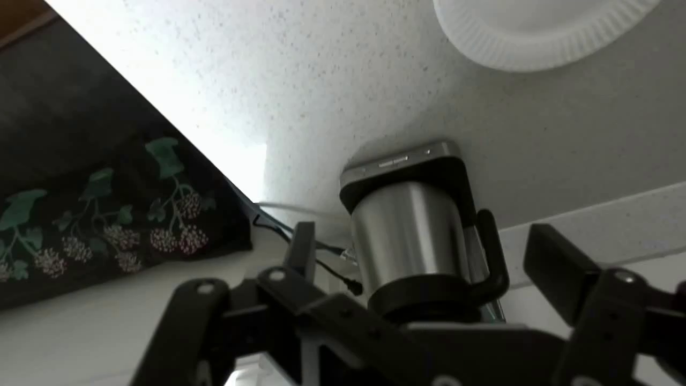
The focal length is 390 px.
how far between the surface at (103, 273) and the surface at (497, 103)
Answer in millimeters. 1014
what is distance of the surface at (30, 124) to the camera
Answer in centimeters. 97.7
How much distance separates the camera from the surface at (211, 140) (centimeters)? 50.0
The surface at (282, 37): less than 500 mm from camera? Yes
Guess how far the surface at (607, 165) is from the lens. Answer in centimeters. 57.0
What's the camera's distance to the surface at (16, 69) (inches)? 34.2
